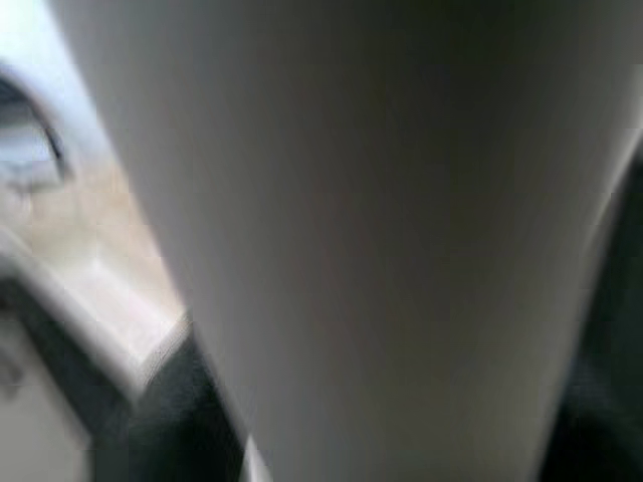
> Camera distance of the spot at pixel (518, 262) (inches)? Round it.
2 inches.
> Estimate the true distance between the spot at pixel (458, 203) and the spot at pixel (374, 354). (in inches) Round it.
1 inch.
> what depth is the spot at pixel (374, 354) at
(in inches) Round it.
2 inches.
> How far is the spot at pixel (175, 405) located from the spot at pixel (518, 262) (inches)? Round it.
2 inches.
> The spot at pixel (330, 168): more than 4 inches from the lens or not? Yes or no?
No.
> The spot at pixel (458, 203) — depth (inches)? Round it.
2 inches.
> Does the gap between the lens and the spot at pixel (175, 405) exceed 4 inches? Yes or no?
No.
